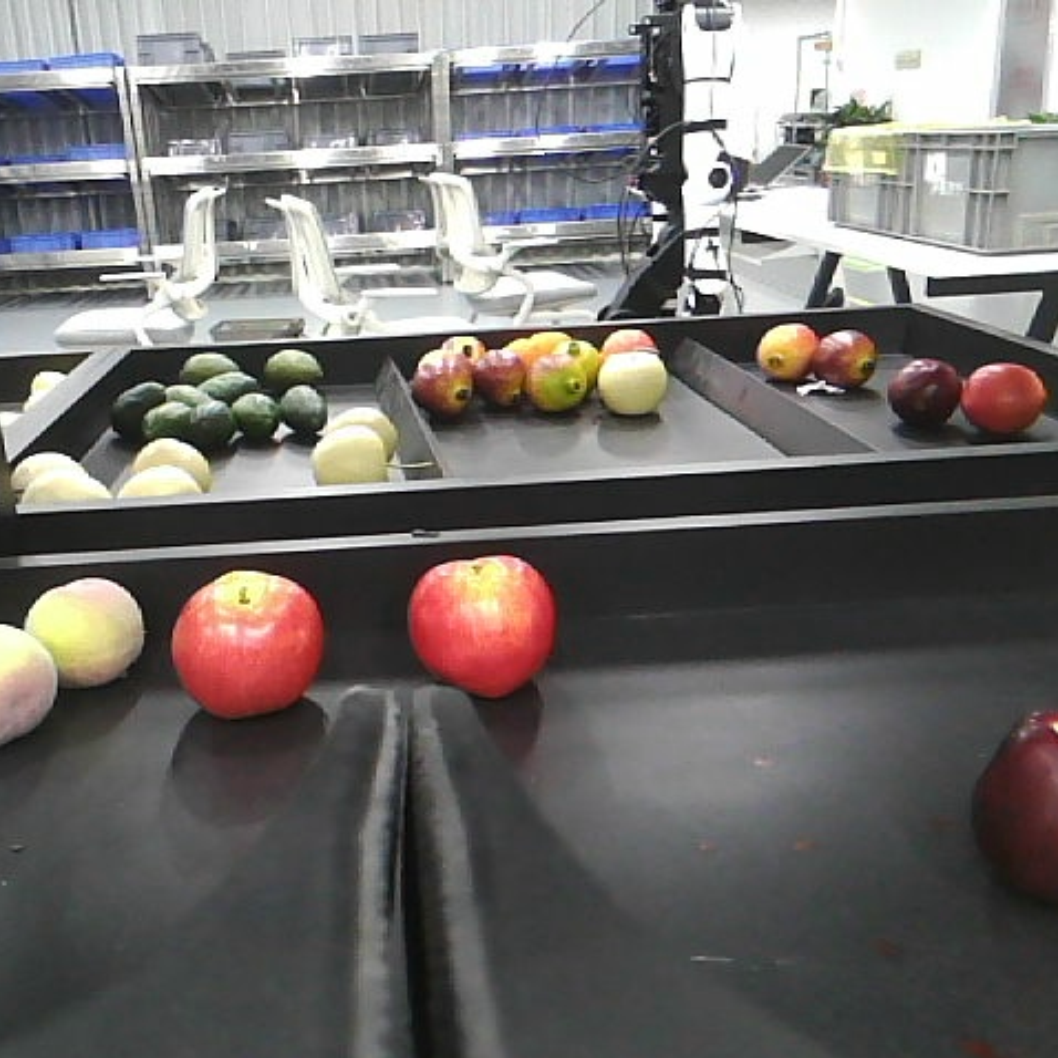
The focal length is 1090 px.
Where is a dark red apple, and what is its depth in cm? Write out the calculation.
Position in the image: (1050, 811)
Opposite edges: (1043, 711), (1043, 901)
Size in pixels = 901 - 711 = 190 px
Actual size ≈ 8.5 cm
Depth = focal length · actual size / size in pixels = 1090 · 8.5 / 190 = 48.8 cm
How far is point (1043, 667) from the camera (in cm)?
72.3
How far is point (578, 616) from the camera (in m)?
0.832
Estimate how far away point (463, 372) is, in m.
1.382
